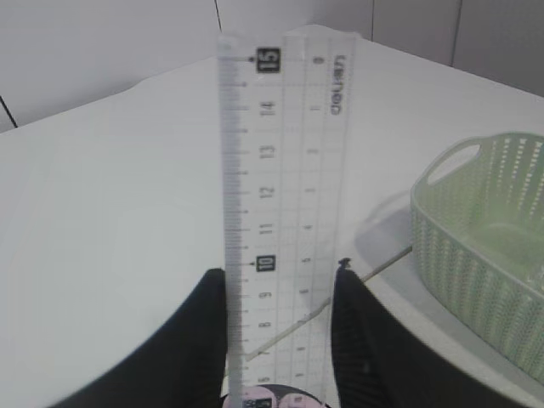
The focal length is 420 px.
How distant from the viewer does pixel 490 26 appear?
109.1 centimetres

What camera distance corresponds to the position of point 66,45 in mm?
687

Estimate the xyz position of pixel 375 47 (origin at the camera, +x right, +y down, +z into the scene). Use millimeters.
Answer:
(189, -263, 771)

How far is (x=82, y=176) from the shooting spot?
1.806ft

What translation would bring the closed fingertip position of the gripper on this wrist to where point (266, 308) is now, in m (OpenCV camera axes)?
(-0.004, 0.002, -0.002)

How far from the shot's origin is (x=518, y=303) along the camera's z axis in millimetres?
253

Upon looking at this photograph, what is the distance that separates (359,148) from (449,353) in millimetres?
281

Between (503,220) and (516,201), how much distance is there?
0.022 metres

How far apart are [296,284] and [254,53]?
62 mm

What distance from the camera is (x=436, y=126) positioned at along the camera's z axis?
549 millimetres

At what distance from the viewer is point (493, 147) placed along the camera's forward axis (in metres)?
0.365

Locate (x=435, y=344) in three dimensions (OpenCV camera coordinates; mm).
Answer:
(123, 116, 317)

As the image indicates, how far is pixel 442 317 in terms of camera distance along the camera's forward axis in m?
0.334

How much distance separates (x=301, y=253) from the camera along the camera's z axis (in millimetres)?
113

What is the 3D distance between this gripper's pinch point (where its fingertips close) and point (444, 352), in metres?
0.244

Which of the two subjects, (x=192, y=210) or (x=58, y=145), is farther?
(x=58, y=145)

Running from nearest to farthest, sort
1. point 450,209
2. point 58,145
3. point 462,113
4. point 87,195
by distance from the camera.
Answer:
point 450,209
point 87,195
point 462,113
point 58,145

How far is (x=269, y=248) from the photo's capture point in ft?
0.364

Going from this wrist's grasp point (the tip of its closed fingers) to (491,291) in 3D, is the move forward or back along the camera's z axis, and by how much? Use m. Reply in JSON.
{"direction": "forward", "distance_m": 0.148}

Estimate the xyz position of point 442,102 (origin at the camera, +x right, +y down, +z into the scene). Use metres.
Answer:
(0.239, -0.124, 0.592)

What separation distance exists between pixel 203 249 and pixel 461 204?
248 millimetres

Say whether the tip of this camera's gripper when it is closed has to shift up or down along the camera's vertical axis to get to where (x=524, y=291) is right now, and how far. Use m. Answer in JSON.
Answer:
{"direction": "down", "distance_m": 0.027}

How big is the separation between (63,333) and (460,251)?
327 millimetres

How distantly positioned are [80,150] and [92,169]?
0.198ft

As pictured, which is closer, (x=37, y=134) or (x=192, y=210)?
(x=192, y=210)

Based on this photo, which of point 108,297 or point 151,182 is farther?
point 151,182

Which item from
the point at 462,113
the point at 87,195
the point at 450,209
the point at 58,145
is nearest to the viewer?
the point at 450,209
